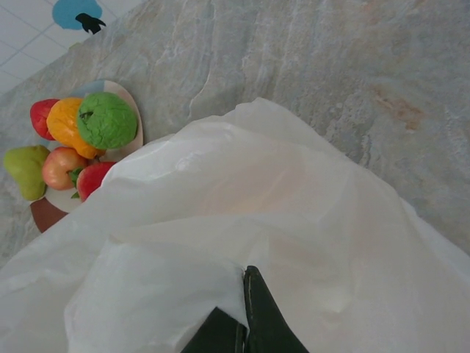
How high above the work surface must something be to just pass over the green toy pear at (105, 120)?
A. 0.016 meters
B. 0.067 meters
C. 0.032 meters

B

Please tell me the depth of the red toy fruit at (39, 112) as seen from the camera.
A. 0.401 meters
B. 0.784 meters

A

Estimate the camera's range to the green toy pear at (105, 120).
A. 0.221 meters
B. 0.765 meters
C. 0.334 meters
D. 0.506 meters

C

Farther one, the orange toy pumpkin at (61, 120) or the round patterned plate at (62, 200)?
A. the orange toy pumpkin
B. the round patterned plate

B

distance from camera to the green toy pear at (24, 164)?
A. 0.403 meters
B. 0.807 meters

A

